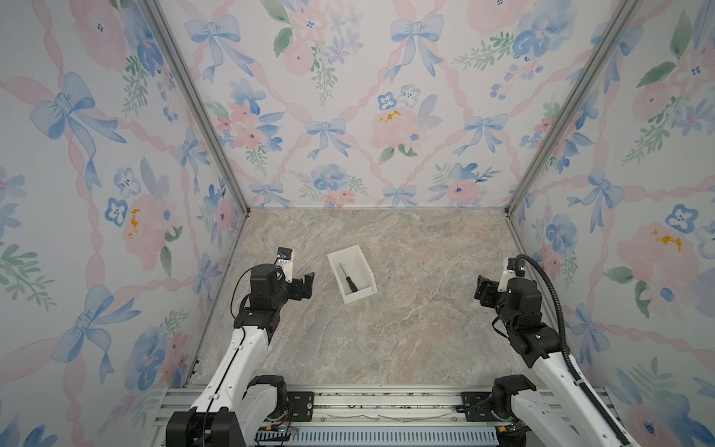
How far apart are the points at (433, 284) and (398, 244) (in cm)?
21.2
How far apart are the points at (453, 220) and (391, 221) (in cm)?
26.1
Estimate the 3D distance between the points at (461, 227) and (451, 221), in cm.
5.1
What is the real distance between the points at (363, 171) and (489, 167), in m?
0.50
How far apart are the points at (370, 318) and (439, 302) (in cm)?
24.4
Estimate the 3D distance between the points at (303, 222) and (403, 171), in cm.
46.5
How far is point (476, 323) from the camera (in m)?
0.91
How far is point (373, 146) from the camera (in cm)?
103.1
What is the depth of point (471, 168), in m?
1.10
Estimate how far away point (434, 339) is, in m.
0.87
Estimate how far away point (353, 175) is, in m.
1.14
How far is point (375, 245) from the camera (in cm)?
110.6
